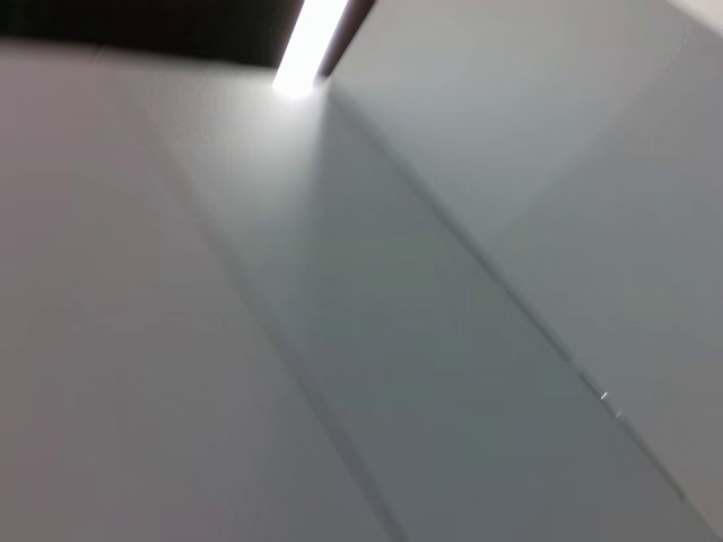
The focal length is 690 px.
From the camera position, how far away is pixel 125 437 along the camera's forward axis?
478 millimetres

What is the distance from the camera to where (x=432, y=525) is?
1.912ft

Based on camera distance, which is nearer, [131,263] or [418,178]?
[131,263]

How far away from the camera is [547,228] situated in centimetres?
89.5

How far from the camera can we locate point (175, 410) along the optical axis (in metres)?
0.511

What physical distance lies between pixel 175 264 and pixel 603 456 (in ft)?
1.626

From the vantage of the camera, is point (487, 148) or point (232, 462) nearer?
point (232, 462)

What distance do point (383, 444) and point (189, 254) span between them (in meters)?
0.240

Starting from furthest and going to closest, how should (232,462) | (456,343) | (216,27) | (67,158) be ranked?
(216,27) → (456,343) → (67,158) → (232,462)

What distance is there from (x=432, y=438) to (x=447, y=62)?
58.5 centimetres

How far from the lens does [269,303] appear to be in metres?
0.631

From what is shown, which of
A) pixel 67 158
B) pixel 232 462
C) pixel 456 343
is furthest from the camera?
pixel 456 343

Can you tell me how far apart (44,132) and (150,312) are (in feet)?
0.666

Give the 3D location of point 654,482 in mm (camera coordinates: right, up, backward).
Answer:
(332, -230, -767)

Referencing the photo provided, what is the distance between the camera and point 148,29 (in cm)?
194.9

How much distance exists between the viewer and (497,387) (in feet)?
2.399

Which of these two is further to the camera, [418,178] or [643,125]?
[418,178]

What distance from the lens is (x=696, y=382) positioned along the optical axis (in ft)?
2.560

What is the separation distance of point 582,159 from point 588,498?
40.9cm

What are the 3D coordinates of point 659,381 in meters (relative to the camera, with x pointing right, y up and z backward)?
(0.354, -0.124, -0.807)

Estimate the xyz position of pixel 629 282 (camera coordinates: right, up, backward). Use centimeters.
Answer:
(32.9, -1.0, -82.8)

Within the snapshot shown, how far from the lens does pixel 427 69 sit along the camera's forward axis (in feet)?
3.349
